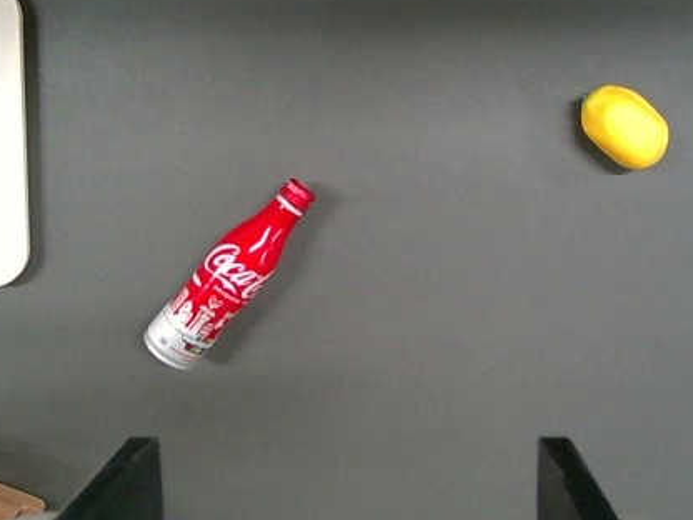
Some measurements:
How far off is point (398, 25) from whoever took this picture? Report lengths in inches. Tell me briefly.
Close to 21.6 in.
What's the depth to point (255, 375)? Report lengths in inches. Answer in a sentence.
I'd say 23.8 in.
From the camera, how far is point (368, 347)? Report lengths in inches. Tell me briefly.
Looks like 23.5 in.
From the camera, how far is point (645, 387)? Report lengths in inches. Answer in a sentence.
Its depth is about 23.4 in.
Distance of point (110, 104) relative to point (368, 347)? Report lengths in inches. Tell me briefly.
Approximately 12.5 in.
What is the distance between point (398, 25) and point (255, 375), measured point to point? Report lengths in inches. Answer in a sentence.
It's about 13.4 in.
How far is point (658, 7) from me, looking through this camera? Report lengths in inches. Tell me briefly.
Close to 21.1 in.
Give me the range from the camera to point (69, 185). Report lengths in inches. Answer in a sentence.
Point (69, 185) sits about 22.9 in away.
